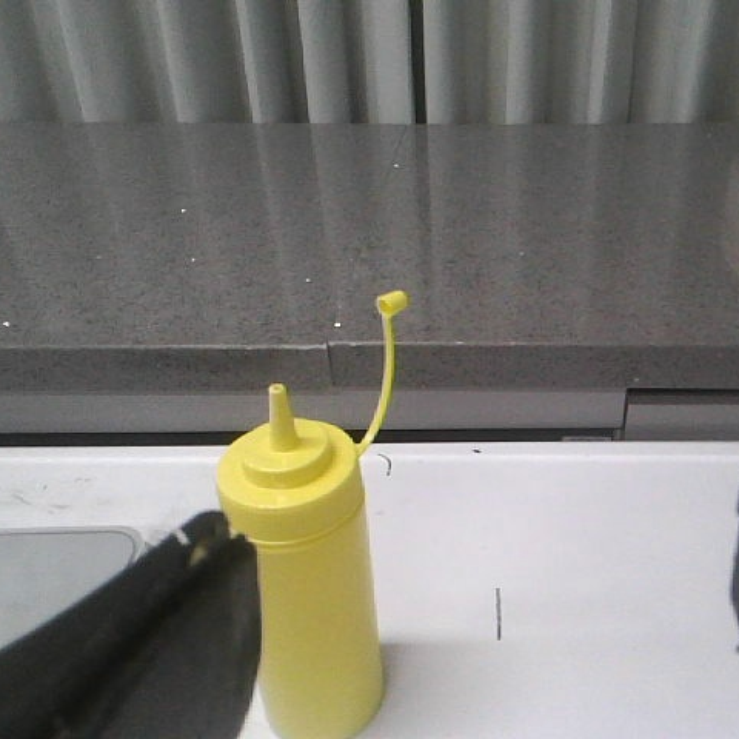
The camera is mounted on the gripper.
How far to go forward till I'm level with the bottle at (x=291, y=493), in millimetres? No need to be exact.
175
The bottle at (x=291, y=493) — left of the gripper or not? Return a boolean.
true
